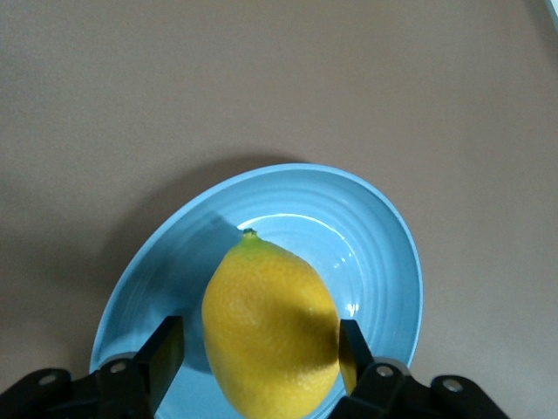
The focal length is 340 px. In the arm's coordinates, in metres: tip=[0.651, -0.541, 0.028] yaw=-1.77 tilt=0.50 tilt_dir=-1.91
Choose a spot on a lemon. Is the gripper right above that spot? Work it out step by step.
Lemon: at (270, 319)
Where the gripper would land: (260, 341)
Offset right in the picture ~ -0.004 m
Offset up in the picture ~ 0.022 m
Picture right, in the arm's axes = (cos(yaw), sin(yaw)) = (cos(-1.77), sin(-1.77)) = (-0.198, -0.980)
Picture up, in the arm's axes = (-sin(yaw), cos(yaw)) = (0.980, -0.198)
Move = offset right * picture right + offset up * picture up = -0.004 * (-0.198, -0.980) + 0.022 * (0.980, -0.198) = (0.022, 0.000) m
Goal = tip + move = (0.651, -0.541) + (0.022, 0.000) = (0.673, -0.541) m
Length of the move = sqrt(0.022**2 + 0.000**2) = 0.022 m
Lined up (within 0.02 m)? 0.022 >= 0.02, so no
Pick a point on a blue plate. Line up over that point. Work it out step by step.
Blue plate: at (318, 211)
Where the gripper would land: (260, 341)
Offset right in the picture ~ 0.050 m
Offset up in the picture ~ 0.056 m
Picture right, in the arm's axes = (cos(yaw), sin(yaw)) = (cos(-1.77), sin(-1.77)) = (-0.198, -0.980)
Picture up, in the arm's axes = (-sin(yaw), cos(yaw)) = (0.980, -0.198)
Move = offset right * picture right + offset up * picture up = 0.050 * (-0.198, -0.980) + 0.056 * (0.980, -0.198) = (0.045, -0.060) m
Goal = tip + move = (0.651, -0.541) + (0.045, -0.060) = (0.696, -0.601) m
Length of the move = sqrt(0.045**2 + (-0.060)**2) = 0.075 m
Lined up already (within 0.02 m)? 0.075 >= 0.02, so no
